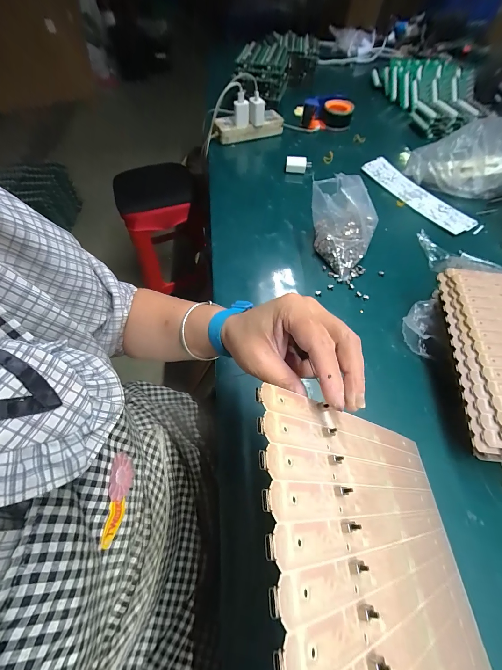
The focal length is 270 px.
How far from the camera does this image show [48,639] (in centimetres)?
16.5

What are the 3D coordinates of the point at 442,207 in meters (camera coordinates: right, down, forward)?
(0.436, -0.290, 0.617)

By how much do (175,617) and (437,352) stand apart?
484 mm

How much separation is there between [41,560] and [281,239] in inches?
20.93

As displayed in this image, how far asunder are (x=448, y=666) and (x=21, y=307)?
0.370 m

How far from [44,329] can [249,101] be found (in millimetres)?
875

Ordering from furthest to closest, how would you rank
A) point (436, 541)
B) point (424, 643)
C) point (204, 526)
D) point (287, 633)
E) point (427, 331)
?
point (427, 331) > point (204, 526) > point (436, 541) > point (424, 643) > point (287, 633)

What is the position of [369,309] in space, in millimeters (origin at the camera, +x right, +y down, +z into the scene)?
(199, -42, 453)

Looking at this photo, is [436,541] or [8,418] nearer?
[8,418]

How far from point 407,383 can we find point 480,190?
0.588 meters

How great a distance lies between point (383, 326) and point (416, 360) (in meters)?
0.070

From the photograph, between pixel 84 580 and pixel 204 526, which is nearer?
pixel 84 580

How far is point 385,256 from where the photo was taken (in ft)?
1.709

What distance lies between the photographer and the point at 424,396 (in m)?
0.376

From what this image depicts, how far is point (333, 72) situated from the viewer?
145.2 centimetres

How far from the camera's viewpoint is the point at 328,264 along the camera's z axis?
0.499 m

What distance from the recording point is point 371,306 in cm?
45.6

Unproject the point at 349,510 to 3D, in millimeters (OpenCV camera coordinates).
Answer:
(59, 106, 163)

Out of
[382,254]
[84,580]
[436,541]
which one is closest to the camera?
[84,580]

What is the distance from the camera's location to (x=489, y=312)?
0.364 metres

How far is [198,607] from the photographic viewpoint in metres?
0.338

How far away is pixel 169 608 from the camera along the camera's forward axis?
1.061ft
